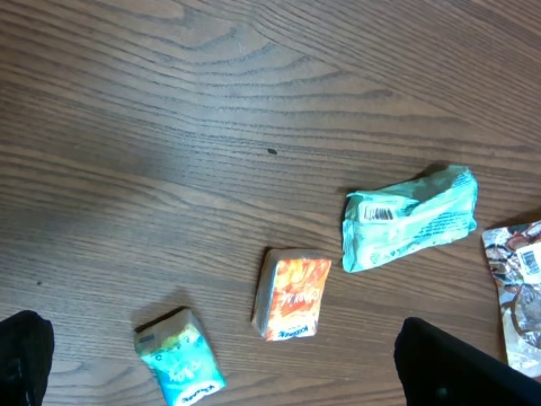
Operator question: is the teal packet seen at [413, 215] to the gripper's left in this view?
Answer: Nope
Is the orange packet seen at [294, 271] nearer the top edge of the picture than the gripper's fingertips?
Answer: Yep
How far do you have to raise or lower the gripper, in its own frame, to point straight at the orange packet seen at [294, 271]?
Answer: Down: 10.8 cm
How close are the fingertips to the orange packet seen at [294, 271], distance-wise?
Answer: Approx. 21.3 cm
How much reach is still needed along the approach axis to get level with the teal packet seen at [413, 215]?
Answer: Approx. 20.3 cm
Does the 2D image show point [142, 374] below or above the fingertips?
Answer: Below
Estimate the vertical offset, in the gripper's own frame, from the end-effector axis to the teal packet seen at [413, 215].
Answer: Down: 7.3 cm
